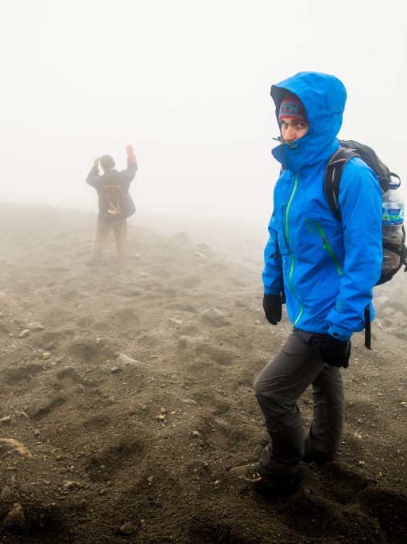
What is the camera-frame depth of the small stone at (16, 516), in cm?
269.3
